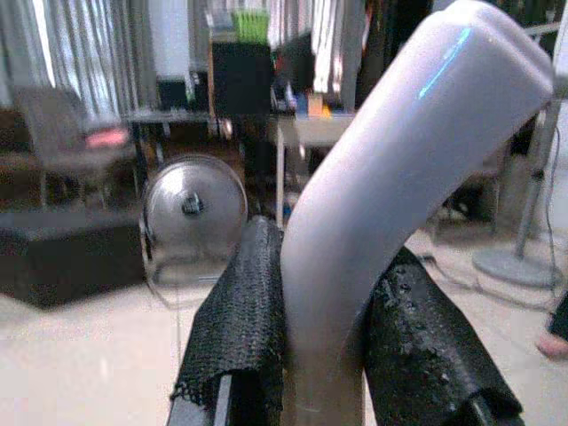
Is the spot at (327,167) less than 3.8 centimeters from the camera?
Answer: No
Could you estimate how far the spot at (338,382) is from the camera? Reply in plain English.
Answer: Measured from the camera, the spot at (338,382) is 7.6 centimeters away.
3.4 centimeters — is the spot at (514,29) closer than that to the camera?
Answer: No
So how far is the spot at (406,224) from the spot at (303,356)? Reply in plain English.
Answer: The 3D distance between the spot at (406,224) and the spot at (303,356) comes to 3.4 centimeters.
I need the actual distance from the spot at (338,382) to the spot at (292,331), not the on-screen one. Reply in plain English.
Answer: The estimated distance from the spot at (292,331) to the spot at (338,382) is 1.7 centimeters.
